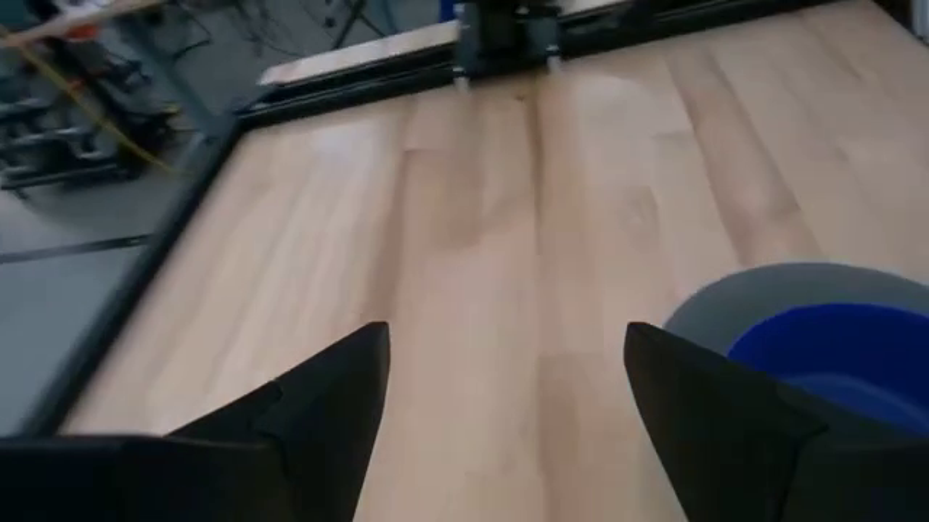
To line the gripper up with the blue bowl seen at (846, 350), it needs to move 0.164 m right.
Depth-wise, along the approach, the blue bowl lies in front of the fingers by 0.093 m.
In the gripper frame, the vertical correction needed to align with the blue bowl is 0.055 m down.
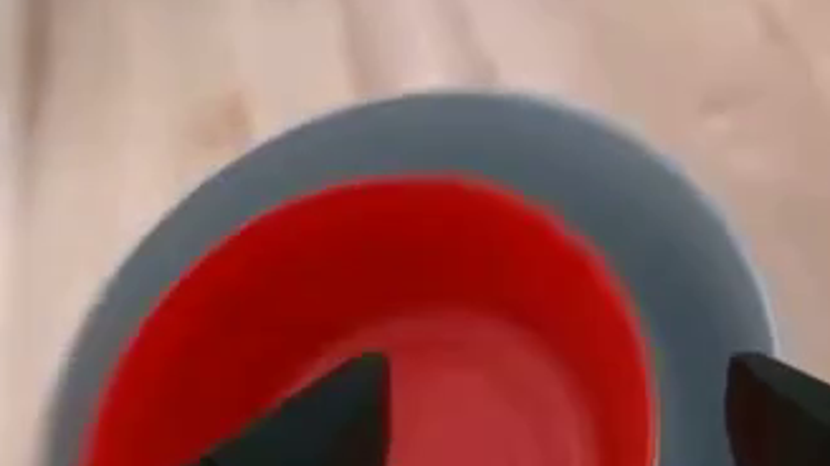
To line the gripper up with the grey bowl seen at (520, 143), it needs to move 0.003 m left.
Depth-wise, along the approach, the grey bowl seen at (520, 143) lies in front of the fingers by 0.100 m.
In the gripper frame, the vertical correction needed to align with the grey bowl seen at (520, 143) is 0.013 m up.
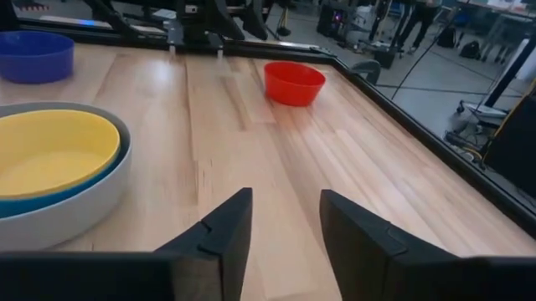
To line the gripper up with the yellow bowl seen at (59, 142), it needs to move 0.222 m left.
Depth-wise, along the approach, the pale grey bowl seen at (34, 230) lies in front of the fingers by 0.061 m.
In the gripper frame, the vertical correction needed to align with the pale grey bowl seen at (34, 230) is 0.061 m down.
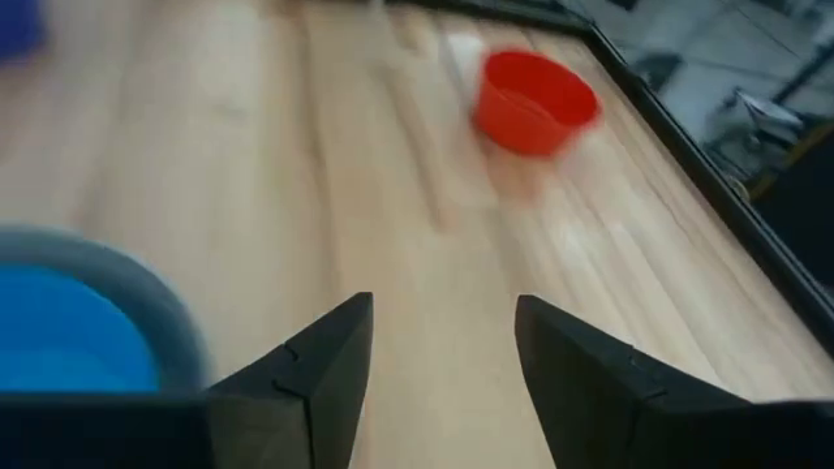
To line the gripper up with the red bowl seen at (525, 80), it needs to move 0.100 m right.
Depth-wise, along the approach, the red bowl seen at (525, 80) lies in front of the fingers by 0.350 m.
In the gripper frame, the vertical correction needed to align with the red bowl seen at (525, 80) is 0.055 m up.
